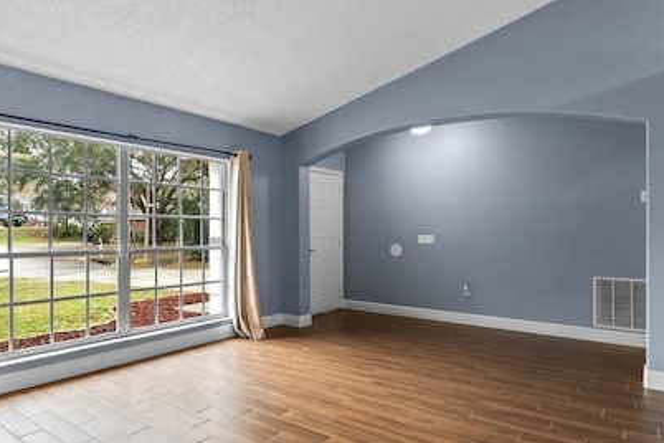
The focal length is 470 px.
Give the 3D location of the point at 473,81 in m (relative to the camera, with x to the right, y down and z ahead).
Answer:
(1.28, -1.31, 4.71)

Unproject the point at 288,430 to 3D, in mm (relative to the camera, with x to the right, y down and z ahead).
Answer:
(-281, 1276, 2826)

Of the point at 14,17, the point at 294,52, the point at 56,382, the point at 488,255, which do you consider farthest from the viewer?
the point at 488,255

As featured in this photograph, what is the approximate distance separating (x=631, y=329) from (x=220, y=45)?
5.13 metres

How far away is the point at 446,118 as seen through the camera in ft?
15.9

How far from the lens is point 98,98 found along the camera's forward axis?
3.86 metres

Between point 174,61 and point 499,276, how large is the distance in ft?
15.2

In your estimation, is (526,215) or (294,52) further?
(526,215)

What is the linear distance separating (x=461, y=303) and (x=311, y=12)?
170 inches

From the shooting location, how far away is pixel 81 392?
3.26 m

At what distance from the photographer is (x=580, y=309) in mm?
5780

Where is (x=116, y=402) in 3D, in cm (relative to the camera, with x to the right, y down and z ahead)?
(-153, 128, 310)

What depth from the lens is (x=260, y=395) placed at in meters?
3.40

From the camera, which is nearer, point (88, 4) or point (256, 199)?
point (88, 4)

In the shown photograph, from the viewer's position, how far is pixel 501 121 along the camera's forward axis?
6.28 meters

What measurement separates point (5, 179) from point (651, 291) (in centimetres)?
511

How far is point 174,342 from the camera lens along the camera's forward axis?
14.9 ft

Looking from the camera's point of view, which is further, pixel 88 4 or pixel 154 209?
pixel 154 209

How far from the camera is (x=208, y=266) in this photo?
5215mm

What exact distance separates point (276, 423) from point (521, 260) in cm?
419

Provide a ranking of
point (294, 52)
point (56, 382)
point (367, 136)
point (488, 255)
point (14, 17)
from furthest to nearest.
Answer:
1. point (488, 255)
2. point (367, 136)
3. point (294, 52)
4. point (56, 382)
5. point (14, 17)

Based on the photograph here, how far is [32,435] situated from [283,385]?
1.78m

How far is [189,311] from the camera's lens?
196 inches
